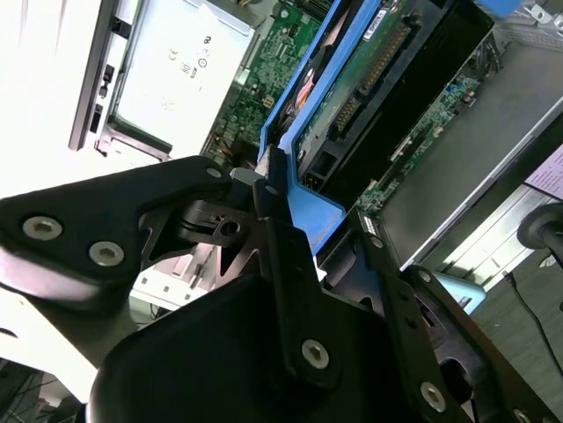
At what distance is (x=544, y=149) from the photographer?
0.285 m

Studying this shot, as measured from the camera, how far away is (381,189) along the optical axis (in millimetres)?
479

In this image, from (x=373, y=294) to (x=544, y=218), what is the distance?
0.547 metres

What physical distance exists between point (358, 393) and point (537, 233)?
583mm

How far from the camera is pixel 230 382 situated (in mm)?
61

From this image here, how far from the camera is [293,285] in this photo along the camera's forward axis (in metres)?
0.080

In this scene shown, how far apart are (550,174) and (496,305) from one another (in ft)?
5.361

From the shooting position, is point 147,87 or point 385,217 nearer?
point 147,87

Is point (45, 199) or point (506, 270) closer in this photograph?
point (45, 199)

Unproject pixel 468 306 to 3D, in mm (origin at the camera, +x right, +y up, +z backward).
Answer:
(312, -162, -574)

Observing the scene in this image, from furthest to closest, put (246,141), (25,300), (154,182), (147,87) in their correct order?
1. (246,141)
2. (147,87)
3. (154,182)
4. (25,300)

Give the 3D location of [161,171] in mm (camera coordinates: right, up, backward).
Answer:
(-34, 11, -98)

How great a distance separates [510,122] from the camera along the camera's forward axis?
1.037 ft

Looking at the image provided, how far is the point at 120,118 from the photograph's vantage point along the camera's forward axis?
0.293 m

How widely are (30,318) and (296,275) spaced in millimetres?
55

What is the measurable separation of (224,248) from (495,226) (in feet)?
1.772

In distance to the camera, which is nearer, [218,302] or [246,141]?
[218,302]

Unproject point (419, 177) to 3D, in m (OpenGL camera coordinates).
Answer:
(0.173, 0.039, -0.434)

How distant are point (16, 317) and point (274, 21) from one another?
1.280 feet

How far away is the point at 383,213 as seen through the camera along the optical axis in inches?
18.91

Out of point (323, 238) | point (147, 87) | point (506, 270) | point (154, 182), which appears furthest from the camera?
point (506, 270)

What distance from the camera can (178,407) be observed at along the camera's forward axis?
0.054m

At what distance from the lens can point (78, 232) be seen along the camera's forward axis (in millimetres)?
70
